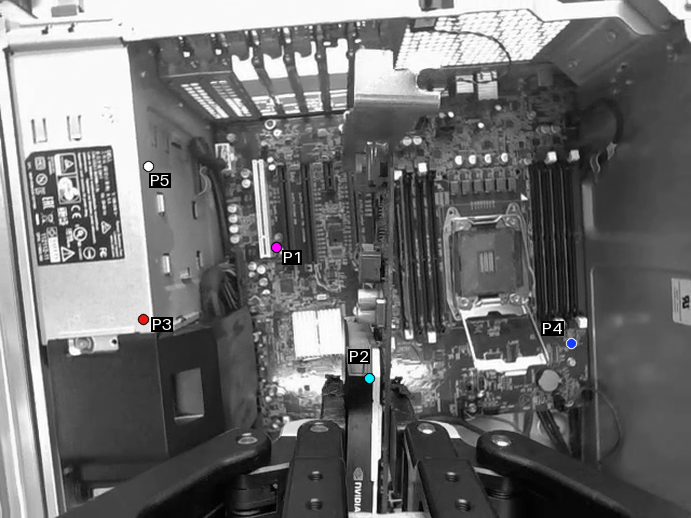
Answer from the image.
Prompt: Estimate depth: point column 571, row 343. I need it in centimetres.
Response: 39.0 cm.

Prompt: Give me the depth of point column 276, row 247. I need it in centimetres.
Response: 38.4 cm.

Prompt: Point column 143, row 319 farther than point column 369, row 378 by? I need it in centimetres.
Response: 10.9 cm.

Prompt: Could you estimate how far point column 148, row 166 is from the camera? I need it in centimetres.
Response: 25.3 cm.

